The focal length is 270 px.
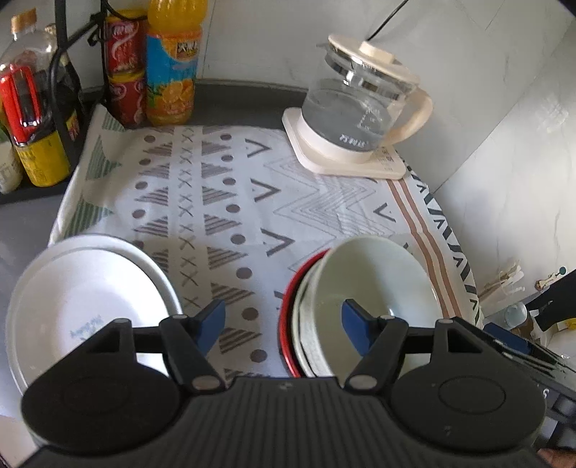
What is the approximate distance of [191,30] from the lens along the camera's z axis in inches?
10.28

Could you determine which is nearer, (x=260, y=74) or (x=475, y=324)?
(x=475, y=324)

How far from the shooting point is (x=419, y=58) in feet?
1.451

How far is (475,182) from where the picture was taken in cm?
83.4

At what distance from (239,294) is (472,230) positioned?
99.2 cm

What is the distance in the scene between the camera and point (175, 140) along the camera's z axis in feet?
1.222

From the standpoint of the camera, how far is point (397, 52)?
425 mm

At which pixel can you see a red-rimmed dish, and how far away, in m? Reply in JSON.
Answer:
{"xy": [288, 324], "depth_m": 0.206}

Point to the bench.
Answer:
[22, 234]

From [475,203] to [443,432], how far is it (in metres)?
1.096

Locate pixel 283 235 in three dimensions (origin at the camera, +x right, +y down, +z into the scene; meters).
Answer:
(0.000, -0.007, 0.342)

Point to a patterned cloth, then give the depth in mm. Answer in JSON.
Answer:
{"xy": [223, 202], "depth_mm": 342}

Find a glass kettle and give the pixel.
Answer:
(356, 104)

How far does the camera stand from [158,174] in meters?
0.333

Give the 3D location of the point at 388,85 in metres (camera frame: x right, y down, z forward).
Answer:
(0.139, -0.209, 0.297)

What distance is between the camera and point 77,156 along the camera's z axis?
9.66 inches

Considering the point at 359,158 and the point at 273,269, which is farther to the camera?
the point at 359,158

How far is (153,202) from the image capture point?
311mm

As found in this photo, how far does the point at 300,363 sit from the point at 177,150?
1.106ft

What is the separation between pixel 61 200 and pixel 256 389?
1.246 feet
